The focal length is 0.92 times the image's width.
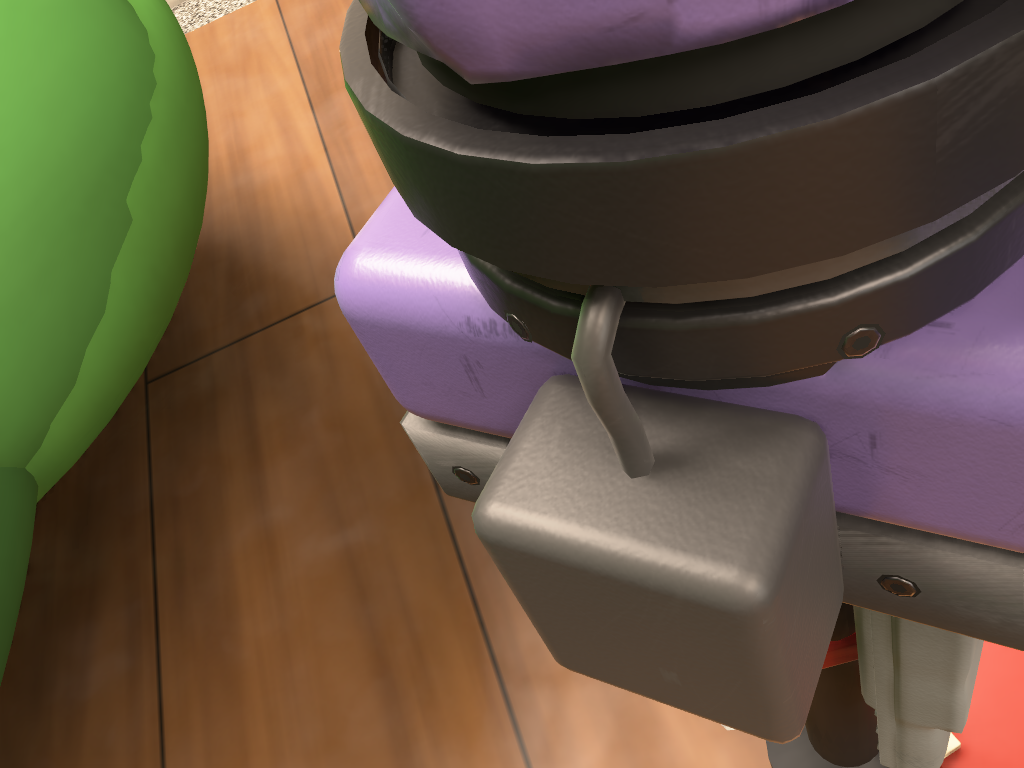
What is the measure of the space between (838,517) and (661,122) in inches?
2.15

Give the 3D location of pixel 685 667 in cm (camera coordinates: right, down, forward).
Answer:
(1.8, 3.0, 9.9)

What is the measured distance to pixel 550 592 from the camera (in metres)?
0.099

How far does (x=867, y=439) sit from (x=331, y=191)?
556mm

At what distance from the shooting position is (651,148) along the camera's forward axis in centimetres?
6.4

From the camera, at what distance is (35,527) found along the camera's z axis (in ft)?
1.615

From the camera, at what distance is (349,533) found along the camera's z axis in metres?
0.426

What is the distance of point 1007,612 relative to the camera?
104 millimetres

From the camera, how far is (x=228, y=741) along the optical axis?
378 mm

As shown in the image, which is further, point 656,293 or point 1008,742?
point 1008,742

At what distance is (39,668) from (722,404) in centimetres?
43.1

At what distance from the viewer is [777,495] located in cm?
8.6

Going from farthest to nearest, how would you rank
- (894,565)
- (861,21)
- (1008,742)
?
1. (1008,742)
2. (894,565)
3. (861,21)

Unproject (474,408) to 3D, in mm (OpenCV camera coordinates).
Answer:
(-5, 3, 121)

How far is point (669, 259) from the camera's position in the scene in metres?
0.070

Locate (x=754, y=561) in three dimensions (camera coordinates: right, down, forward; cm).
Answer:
(2.1, 1.6, 8.3)

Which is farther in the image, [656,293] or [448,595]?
[448,595]

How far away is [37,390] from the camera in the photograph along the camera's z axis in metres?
0.221

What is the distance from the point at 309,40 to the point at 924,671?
2.392 feet

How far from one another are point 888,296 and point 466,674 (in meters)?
0.315

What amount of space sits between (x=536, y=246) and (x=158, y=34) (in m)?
0.292

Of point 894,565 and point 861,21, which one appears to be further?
point 894,565

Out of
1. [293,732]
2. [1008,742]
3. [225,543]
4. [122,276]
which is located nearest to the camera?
[122,276]
